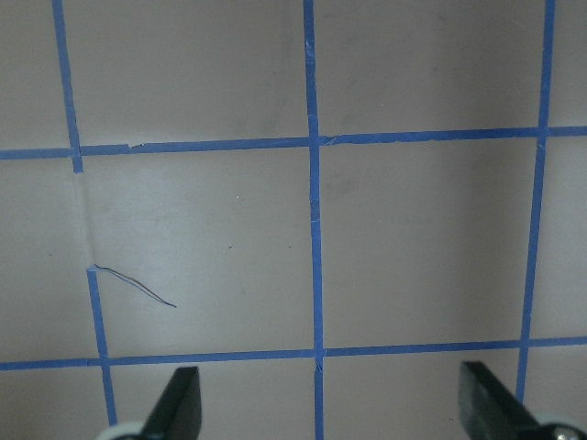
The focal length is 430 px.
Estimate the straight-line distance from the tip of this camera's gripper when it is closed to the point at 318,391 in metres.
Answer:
0.371

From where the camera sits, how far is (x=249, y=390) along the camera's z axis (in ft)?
1.640

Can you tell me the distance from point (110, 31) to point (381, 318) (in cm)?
41.2

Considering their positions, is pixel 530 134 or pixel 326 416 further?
pixel 326 416

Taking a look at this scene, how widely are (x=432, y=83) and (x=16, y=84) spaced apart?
41.7 centimetres

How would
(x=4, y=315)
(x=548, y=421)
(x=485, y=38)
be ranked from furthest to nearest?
(x=548, y=421)
(x=4, y=315)
(x=485, y=38)

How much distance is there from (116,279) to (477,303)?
403mm

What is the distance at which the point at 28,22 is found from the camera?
0.413m

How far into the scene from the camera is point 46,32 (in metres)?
0.415

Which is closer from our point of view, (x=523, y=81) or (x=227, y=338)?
(x=523, y=81)

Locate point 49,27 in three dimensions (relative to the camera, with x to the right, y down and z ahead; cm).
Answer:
(-24.1, -18.8, 41.4)

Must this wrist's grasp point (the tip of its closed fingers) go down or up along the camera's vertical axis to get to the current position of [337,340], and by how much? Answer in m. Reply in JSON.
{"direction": "down", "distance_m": 0.080}

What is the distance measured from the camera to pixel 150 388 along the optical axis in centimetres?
49.7

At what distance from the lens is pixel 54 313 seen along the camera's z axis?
47.6 cm

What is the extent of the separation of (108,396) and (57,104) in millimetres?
331

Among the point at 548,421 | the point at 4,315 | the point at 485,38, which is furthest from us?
the point at 548,421

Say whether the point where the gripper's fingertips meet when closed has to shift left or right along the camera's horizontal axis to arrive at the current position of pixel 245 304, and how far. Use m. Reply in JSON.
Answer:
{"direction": "left", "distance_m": 0.068}

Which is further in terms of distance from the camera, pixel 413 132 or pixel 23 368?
pixel 23 368

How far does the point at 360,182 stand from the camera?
1.479 feet

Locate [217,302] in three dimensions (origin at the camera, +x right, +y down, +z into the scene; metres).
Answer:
(-0.087, 0.093, 0.477)

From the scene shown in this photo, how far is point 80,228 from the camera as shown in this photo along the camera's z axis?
17.97 inches

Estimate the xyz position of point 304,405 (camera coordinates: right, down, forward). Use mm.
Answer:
(10, 220, 505)

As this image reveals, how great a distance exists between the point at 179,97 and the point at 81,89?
98 mm

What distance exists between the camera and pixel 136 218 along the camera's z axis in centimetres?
45.5

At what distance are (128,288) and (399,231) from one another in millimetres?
303

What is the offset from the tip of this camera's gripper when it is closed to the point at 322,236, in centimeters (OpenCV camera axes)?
(1.7, -3.9, 30.2)

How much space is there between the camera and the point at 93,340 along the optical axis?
0.483m
